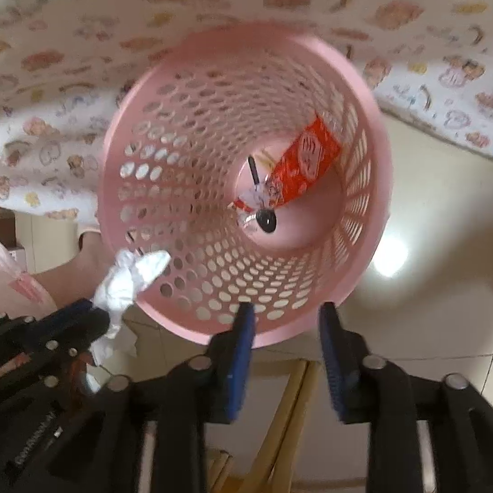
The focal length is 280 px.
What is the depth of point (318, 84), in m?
0.19
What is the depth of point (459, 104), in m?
0.22
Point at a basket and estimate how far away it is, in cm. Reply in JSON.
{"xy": [232, 93], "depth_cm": 25.2}
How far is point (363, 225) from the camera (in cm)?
16.8
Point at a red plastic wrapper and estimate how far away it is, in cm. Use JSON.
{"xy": [315, 148], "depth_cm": 30.2}
